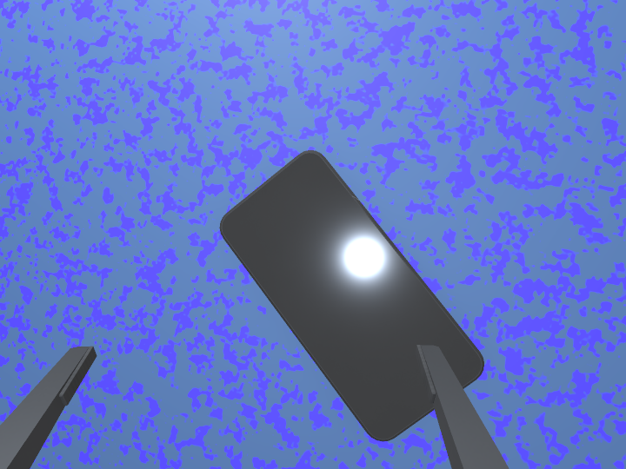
point-to-point distance the phone @ [346, 293]–the surface at [521, 360]	96mm.
the phone @ [346, 293] camera range	212mm.
the surface at [540, 135] z-depth	210mm.
distance the surface at [456, 86] to the surface at [43, 165]	250mm.
